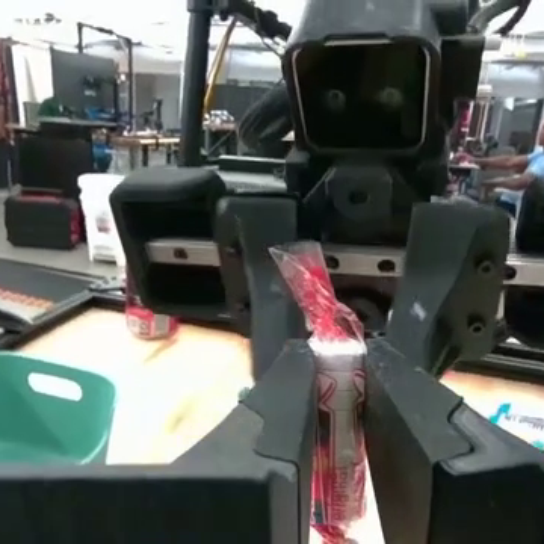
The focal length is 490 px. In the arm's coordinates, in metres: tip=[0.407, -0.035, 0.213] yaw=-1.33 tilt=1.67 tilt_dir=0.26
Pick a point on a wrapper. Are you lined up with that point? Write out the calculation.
Wrapper: pixel (337, 345)
Spot straight below the gripper: (335, 361)
Gap right in the picture: about 0.000 m
Gap up in the picture: about -0.006 m, ignoring height (the point only appears above the landing spot because of the viewpoint)
Picture right, in the arm's axes = (cos(yaw), sin(yaw)) = (cos(-1.33), sin(-1.33)) = (0.238, -0.971)
Picture up, in the arm's axes = (-sin(yaw), cos(yaw)) = (0.971, 0.238)
Move = gap right * picture right + gap up * picture up = 0.000 * (0.238, -0.971) + (-0.006) * (0.971, 0.238) = (-0.006, -0.001) m
Goal = tip + move = (0.407, -0.035) + (-0.006, -0.001) = (0.401, -0.036) m
Distance to move = sqrt((-0.006)^2 + (-0.001)^2) = 0.006 m
Lined up (within 0.02 m)? 0.006 < 0.02, so yes
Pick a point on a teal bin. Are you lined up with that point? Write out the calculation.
Teal bin: pixel (5, 407)
Spot straight below the gripper: (335, 361)
Gap right in the picture: about -0.218 m
Gap up in the picture: about 0.245 m, ignoring height (the point only appears below the landing spot because of the viewpoint)
Picture right, in the arm's axes = (cos(yaw), sin(yaw)) = (cos(-1.33), sin(-1.33)) = (0.238, -0.971)
Picture up, in the arm's axes = (-sin(yaw), cos(yaw)) = (0.971, 0.238)
Move = gap right * picture right + gap up * picture up = -0.218 * (0.238, -0.971) + 0.245 * (0.971, 0.238) = (0.186, 0.270) m
Goal = tip + move = (0.407, -0.035) + (0.186, 0.270) = (0.593, 0.235) m
Distance to move = sqrt(0.186^2 + 0.270^2) = 0.328 m
Lined up (within 0.02 m)? 0.328 >= 0.02, so no
